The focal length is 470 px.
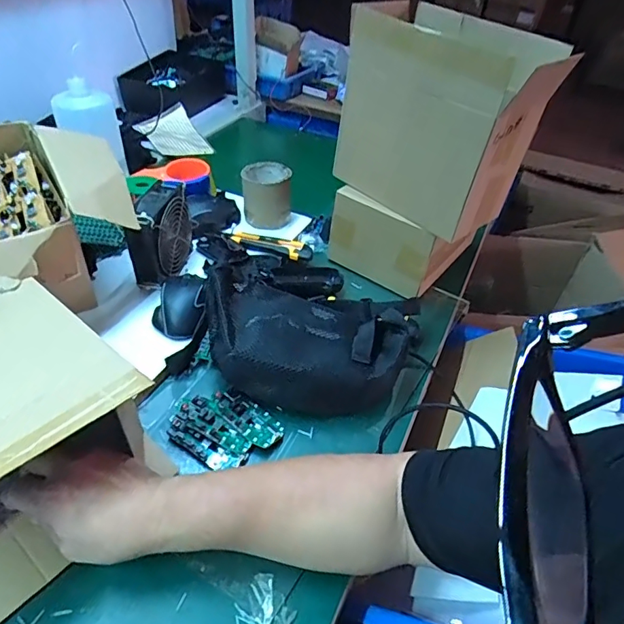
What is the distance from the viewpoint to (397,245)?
0.696m

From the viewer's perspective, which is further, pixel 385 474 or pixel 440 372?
pixel 440 372

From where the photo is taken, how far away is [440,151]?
67.0 cm

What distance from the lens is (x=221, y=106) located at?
133.3 cm

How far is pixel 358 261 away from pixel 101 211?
0.382 metres

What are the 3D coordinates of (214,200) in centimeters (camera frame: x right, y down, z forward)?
(-17.4, -19.8, 84.3)

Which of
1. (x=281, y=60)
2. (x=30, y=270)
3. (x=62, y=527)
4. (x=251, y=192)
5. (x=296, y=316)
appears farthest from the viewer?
(x=281, y=60)

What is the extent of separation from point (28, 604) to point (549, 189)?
1.867 meters

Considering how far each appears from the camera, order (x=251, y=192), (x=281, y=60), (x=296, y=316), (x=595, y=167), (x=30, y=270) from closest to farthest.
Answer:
(x=30, y=270), (x=296, y=316), (x=251, y=192), (x=281, y=60), (x=595, y=167)

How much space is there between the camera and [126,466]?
1.346ft

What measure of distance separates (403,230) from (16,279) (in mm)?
477

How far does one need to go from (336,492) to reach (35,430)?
251 mm

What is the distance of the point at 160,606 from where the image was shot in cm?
41.0

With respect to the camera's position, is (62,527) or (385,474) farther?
(385,474)

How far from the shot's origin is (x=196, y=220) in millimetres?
785

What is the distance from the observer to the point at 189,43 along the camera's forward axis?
1.436 m

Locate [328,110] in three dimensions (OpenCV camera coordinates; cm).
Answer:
(4.7, -56.6, 132.7)

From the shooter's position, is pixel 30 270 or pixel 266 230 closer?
pixel 30 270

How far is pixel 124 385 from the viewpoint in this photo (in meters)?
0.390

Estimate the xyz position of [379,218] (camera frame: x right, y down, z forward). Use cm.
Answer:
(9.7, -13.4, 67.9)

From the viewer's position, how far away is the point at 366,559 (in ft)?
1.361

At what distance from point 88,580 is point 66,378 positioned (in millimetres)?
180

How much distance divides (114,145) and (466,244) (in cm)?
61.9
